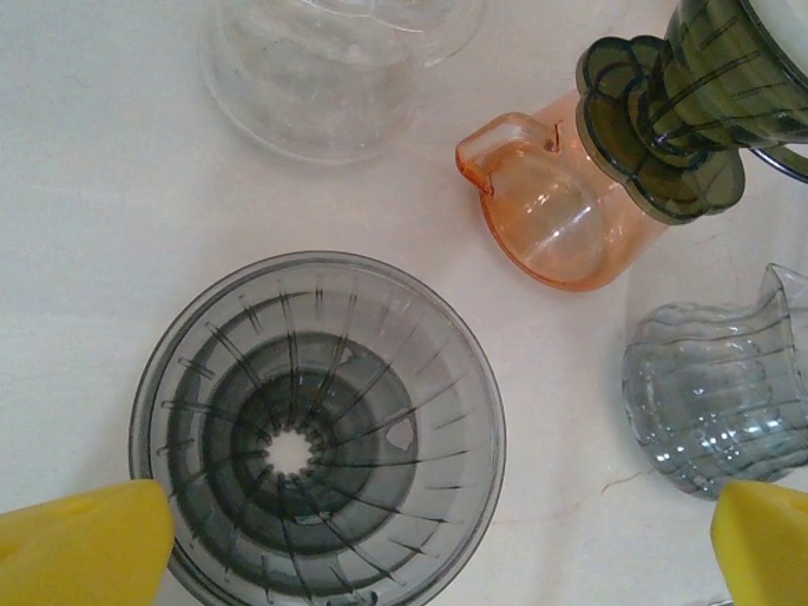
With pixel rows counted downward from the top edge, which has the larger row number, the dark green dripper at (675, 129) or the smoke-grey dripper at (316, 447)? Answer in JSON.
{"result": "the smoke-grey dripper"}

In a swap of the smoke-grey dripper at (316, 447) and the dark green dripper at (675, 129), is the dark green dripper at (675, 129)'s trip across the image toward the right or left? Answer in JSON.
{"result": "left"}

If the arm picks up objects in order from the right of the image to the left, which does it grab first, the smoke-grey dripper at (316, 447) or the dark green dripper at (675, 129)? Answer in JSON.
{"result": "the dark green dripper"}

